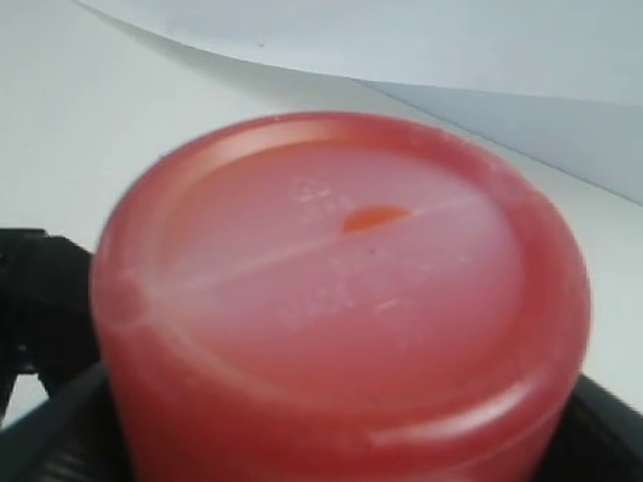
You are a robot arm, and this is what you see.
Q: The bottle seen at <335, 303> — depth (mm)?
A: It's about 84 millimeters away.
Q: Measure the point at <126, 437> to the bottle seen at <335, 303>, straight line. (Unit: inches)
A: That's roughly 1.5 inches.
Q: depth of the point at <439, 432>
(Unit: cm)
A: Roughly 7.5 centimeters.
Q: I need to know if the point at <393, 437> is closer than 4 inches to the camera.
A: yes
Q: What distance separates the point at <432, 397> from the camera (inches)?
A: I'd say 3.0 inches.
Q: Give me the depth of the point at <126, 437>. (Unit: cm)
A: Close to 10.0 centimeters.
